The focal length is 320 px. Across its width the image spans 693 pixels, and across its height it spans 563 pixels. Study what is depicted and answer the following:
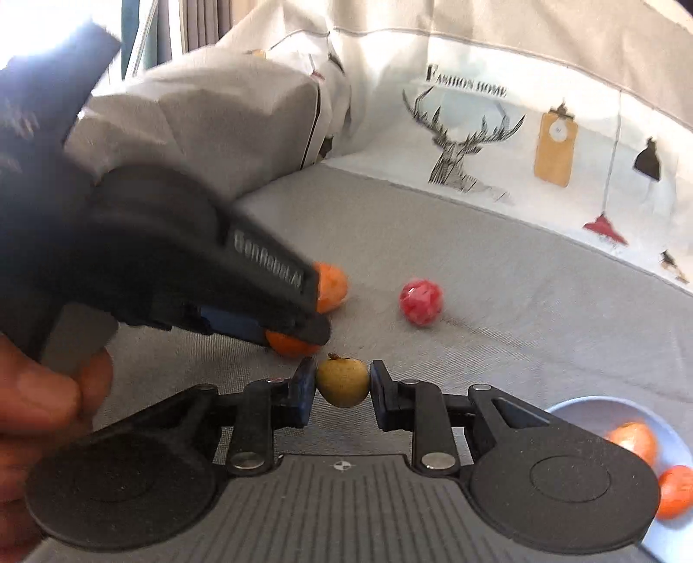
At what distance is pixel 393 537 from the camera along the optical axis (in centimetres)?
3.8

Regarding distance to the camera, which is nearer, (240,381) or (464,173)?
(240,381)

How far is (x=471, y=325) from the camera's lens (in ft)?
0.754

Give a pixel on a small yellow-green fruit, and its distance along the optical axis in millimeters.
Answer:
(343, 382), 121 millimeters

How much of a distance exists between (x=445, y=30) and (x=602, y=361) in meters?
0.486

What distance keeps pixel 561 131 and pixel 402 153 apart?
256 mm

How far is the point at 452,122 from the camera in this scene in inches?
16.93

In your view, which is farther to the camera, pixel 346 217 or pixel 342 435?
pixel 346 217

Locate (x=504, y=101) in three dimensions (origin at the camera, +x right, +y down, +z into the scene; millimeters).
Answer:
(241, -280, 380)

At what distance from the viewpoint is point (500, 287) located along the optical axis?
26.2cm

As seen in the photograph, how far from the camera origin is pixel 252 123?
0.938ft

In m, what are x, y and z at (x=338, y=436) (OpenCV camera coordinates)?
(-0.002, 0.079, 0.165)

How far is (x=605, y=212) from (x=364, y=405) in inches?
17.93

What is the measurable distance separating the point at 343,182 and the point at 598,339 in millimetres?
338

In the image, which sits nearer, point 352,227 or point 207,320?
point 207,320

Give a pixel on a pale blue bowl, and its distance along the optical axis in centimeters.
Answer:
(576,409), 14.3 centimeters

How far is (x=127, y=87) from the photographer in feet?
0.690

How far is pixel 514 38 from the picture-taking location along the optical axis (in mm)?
322

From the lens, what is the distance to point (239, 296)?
0.332 feet
